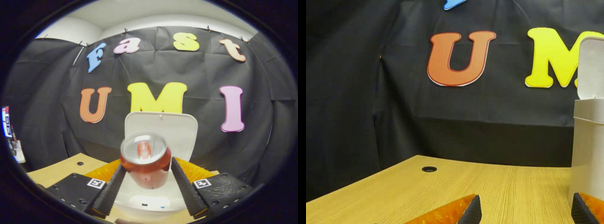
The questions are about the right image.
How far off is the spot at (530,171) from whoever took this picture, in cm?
59.0 cm
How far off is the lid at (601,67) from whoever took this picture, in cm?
32.1 cm
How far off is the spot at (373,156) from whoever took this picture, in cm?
81.9 cm
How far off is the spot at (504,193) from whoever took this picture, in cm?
43.4 cm
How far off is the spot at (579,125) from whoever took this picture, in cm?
29.8 cm
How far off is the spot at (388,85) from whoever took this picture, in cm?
82.0 cm
